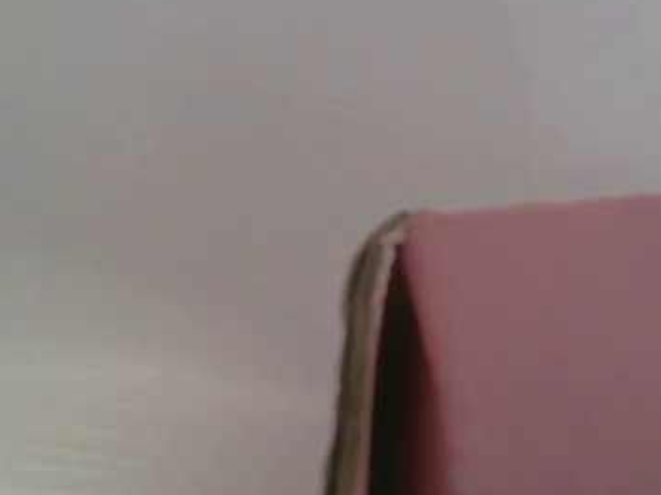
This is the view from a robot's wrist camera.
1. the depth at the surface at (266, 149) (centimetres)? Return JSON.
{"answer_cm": 20.4}
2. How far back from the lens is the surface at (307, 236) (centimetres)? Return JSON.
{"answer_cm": 20.6}
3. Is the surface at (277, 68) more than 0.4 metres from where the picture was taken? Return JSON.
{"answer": false}
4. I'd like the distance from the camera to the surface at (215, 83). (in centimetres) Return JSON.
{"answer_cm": 20.0}
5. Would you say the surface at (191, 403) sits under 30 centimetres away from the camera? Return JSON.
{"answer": true}
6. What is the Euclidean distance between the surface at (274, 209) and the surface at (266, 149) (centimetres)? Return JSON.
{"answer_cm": 1.7}
